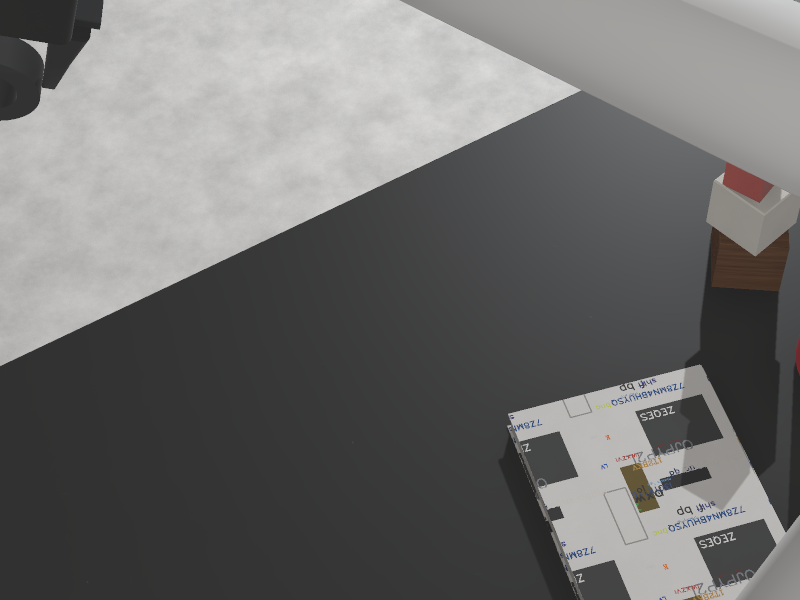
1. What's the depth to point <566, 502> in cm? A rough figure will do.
101
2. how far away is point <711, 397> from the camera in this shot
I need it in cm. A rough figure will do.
105
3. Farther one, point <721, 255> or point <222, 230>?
point <222, 230>
